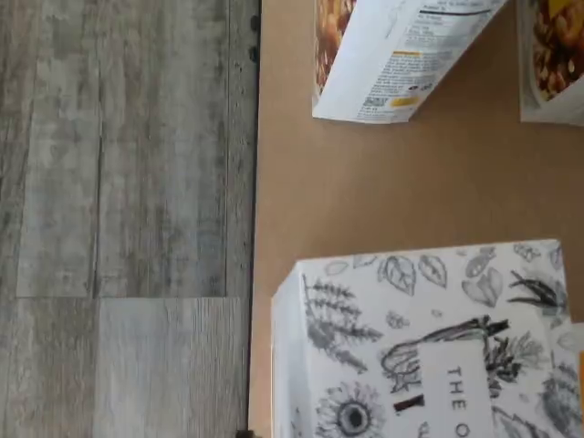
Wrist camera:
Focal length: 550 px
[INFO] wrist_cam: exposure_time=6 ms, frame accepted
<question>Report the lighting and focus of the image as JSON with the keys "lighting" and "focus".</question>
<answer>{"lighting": "even and fairly soft", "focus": "slightly soft, but large details are clear"}</answer>
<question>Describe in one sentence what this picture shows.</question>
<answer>Seen from above, a white box with black botanical drawings and parts of other food packages stand on a plain brown surface beside a grey wood-plank floor.</answer>
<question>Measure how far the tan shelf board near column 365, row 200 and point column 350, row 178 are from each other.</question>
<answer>15 millimeters</answer>
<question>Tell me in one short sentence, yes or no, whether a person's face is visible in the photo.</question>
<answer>No, there is no face in view.</answer>
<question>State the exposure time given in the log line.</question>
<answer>6 ms</answer>
